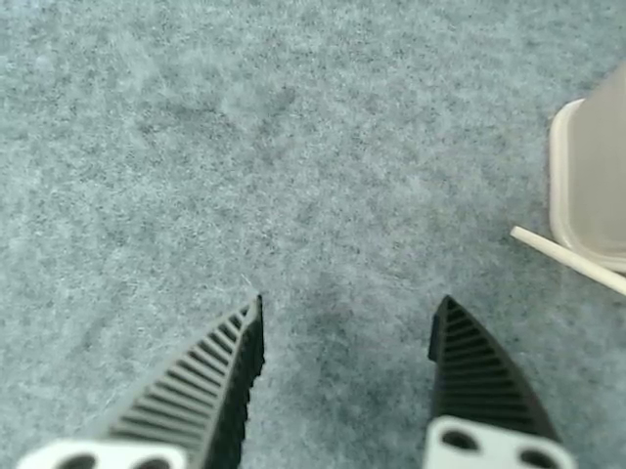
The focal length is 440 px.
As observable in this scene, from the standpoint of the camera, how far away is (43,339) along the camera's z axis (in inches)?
5.50

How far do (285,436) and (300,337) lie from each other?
1.16 inches

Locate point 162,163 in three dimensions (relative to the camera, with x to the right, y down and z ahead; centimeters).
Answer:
(-4.9, -2.3, 15.5)

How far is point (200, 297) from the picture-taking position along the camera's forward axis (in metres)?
0.145

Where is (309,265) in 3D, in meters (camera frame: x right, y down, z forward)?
(0.002, 0.012, 0.148)

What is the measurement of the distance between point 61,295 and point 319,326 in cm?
8.3

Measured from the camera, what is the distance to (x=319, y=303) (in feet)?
0.477

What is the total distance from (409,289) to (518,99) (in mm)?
84

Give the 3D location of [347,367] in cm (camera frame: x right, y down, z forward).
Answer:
(1.4, 4.4, 14.1)

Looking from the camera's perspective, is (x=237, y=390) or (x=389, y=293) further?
(x=389, y=293)

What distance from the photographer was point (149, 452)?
0.069m

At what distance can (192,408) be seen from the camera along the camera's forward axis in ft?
0.269

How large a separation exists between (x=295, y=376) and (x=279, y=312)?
0.068ft

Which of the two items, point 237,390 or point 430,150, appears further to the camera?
point 430,150

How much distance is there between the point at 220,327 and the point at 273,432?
0.049 metres

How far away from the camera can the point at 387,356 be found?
0.142 metres

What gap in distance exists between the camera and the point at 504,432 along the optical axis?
0.236 ft

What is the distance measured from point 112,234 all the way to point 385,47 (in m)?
0.120

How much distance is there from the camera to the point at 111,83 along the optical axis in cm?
16.1

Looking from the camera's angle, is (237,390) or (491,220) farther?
(491,220)

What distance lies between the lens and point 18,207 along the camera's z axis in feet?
0.488
